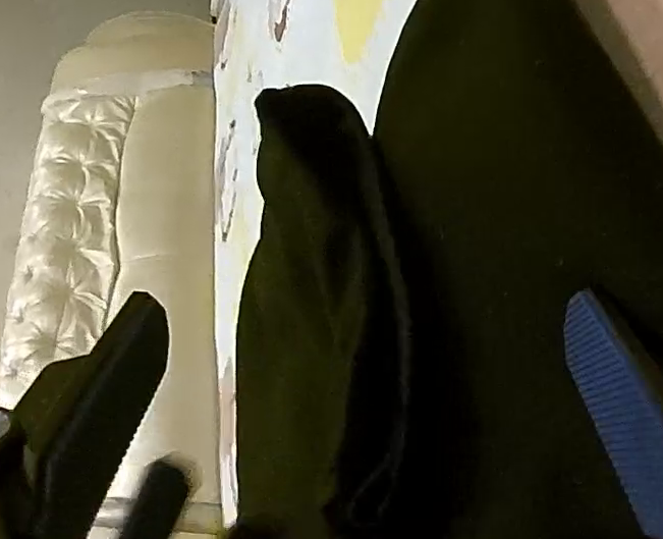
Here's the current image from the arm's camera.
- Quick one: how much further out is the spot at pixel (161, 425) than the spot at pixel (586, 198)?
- 1187 millimetres.
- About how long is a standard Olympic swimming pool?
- A standard Olympic swimming pool is 50 metres long.
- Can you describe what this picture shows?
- A gripper with a blue ridged pad reaches toward dark fabric on a white patterned surface, with a cream tufted piece of furniture off to the left.
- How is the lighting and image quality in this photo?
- The photo is dim and a bit soft, with little detail visible in the darkest areas.
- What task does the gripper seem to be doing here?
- It seems to be handling or folding a piece of dark cloth.
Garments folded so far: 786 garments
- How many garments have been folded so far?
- 786 garments
